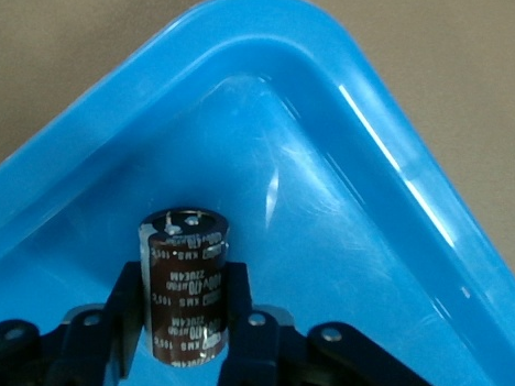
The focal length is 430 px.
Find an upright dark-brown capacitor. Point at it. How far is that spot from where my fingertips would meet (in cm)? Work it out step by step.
Where the fingertips would meet: pixel (184, 302), depth ≈ 16.4 cm
Upright dark-brown capacitor: pixel (183, 296), depth ≈ 13.6 cm
Forward = object depth - fingertip depth = 13.6 - 16.4 = -2.8 cm
Right of the fingertips ≈ 0.1 cm
Down from the fingertips ≈ -1.2 cm
Total distance = sqrt(forward^2 + right^2 + down^2) = sqrt((-2.8)^2 + 0.1^2 + (-1.2)^2) = 3.0 cm
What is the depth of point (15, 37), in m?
0.145
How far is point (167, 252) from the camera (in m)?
0.134
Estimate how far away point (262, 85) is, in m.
0.149
